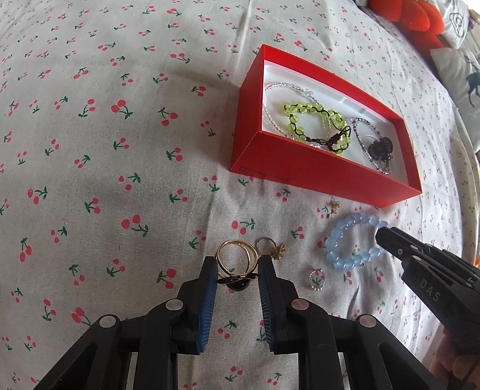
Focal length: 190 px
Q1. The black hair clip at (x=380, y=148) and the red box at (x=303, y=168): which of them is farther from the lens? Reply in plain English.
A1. Between the black hair clip at (x=380, y=148) and the red box at (x=303, y=168), the more distant from the lens is the black hair clip.

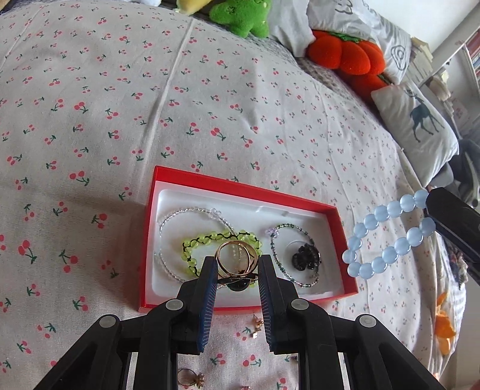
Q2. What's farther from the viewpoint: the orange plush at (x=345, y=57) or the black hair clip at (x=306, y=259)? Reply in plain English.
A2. Of the orange plush at (x=345, y=57) and the black hair clip at (x=306, y=259), the one with the larger depth is the orange plush.

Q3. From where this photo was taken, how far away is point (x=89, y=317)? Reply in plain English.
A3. In camera coordinates, point (x=89, y=317) has a depth of 11 cm.

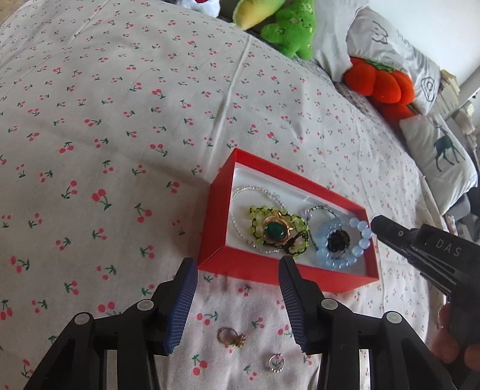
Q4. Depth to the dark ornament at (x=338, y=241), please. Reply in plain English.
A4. The dark ornament at (x=338, y=241) sits 21 cm from the camera.

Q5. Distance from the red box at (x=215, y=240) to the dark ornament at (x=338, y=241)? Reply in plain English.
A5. Measured in 3D, the distance from the dark ornament at (x=338, y=241) to the red box at (x=215, y=240) is 13 cm.

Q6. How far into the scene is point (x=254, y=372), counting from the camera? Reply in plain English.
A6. The camera's distance to point (x=254, y=372) comes out to 15 cm.

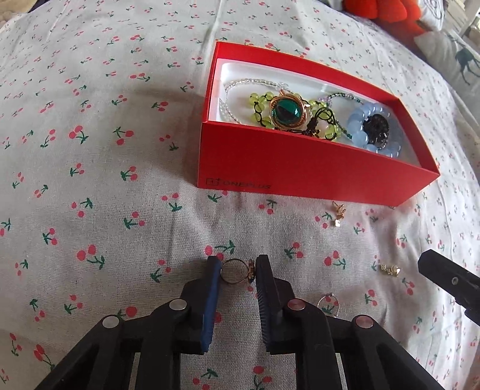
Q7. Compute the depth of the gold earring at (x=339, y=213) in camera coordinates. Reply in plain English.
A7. From the viewpoint of this photo, the gold earring at (x=339, y=213) is 15 cm away.

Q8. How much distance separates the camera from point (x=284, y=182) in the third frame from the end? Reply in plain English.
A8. The camera sees point (x=284, y=182) in the third frame from the end at a depth of 27 cm.

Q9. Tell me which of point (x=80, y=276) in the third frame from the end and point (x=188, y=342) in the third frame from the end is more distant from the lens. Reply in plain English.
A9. Between point (x=80, y=276) in the third frame from the end and point (x=188, y=342) in the third frame from the end, the object deeper in the scene is point (x=80, y=276) in the third frame from the end.

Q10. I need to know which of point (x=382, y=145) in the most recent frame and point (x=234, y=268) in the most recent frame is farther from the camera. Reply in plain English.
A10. Comparing point (x=382, y=145) in the most recent frame with point (x=234, y=268) in the most recent frame, the object at greater depth is point (x=382, y=145) in the most recent frame.

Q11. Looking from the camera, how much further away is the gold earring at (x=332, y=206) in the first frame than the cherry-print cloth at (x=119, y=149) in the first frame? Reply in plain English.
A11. Along the optical axis, the gold earring at (x=332, y=206) in the first frame is offset behind the cherry-print cloth at (x=119, y=149) in the first frame by 6 cm.

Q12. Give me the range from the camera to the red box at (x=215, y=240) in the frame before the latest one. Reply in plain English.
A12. The red box at (x=215, y=240) in the frame before the latest one appears at a camera distance of 16 cm.

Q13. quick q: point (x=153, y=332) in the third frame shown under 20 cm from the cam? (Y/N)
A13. Y

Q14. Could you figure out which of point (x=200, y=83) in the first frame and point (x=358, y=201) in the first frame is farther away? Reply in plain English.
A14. For point (x=200, y=83) in the first frame versus point (x=358, y=201) in the first frame, the deeper object is point (x=358, y=201) in the first frame.

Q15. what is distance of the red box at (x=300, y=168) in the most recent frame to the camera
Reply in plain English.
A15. The range from the camera to the red box at (x=300, y=168) in the most recent frame is 12 cm.

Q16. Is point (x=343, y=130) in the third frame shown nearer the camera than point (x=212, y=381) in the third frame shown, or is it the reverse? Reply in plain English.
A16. When point (x=343, y=130) in the third frame shown and point (x=212, y=381) in the third frame shown are compared by distance to the camera, the closer is point (x=212, y=381) in the third frame shown.

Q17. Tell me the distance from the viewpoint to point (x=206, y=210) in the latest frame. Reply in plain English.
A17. In camera coordinates, point (x=206, y=210) in the latest frame has a depth of 13 cm.

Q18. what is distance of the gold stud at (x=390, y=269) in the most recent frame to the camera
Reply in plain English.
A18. The gold stud at (x=390, y=269) in the most recent frame appears at a camera distance of 14 cm.

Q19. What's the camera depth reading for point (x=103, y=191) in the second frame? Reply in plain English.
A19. Point (x=103, y=191) in the second frame has a depth from the camera of 16 cm.

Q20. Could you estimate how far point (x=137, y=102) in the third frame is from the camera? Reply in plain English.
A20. Looking through the camera, point (x=137, y=102) in the third frame is about 22 cm away.

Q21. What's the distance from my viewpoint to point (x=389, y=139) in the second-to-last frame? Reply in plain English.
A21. Measured from the camera, point (x=389, y=139) in the second-to-last frame is 51 cm away.

